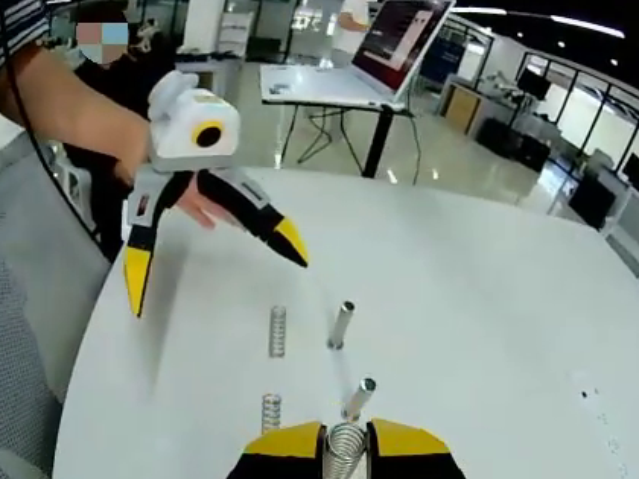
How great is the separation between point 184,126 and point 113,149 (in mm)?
115

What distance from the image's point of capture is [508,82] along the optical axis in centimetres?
419.2

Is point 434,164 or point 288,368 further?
point 434,164

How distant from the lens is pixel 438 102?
15.424 feet

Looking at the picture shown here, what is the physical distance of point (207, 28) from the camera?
13.004 feet

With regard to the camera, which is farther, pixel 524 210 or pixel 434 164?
pixel 434 164

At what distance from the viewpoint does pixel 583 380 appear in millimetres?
300

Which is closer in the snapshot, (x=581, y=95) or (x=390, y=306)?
(x=390, y=306)

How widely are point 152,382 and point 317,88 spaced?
561mm

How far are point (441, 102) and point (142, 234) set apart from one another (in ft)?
17.649

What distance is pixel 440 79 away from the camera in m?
4.797

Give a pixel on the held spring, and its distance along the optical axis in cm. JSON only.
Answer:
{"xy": [346, 449], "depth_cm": 10.2}

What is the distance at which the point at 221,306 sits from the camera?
1.046ft

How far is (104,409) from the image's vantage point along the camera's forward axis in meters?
0.201

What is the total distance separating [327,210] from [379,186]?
0.160 m

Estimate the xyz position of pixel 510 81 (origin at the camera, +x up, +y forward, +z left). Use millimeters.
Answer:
(2784, 4244, -3096)

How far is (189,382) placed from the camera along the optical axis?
24.3cm

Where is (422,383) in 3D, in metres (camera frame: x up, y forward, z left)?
(-0.139, 0.280, -0.100)
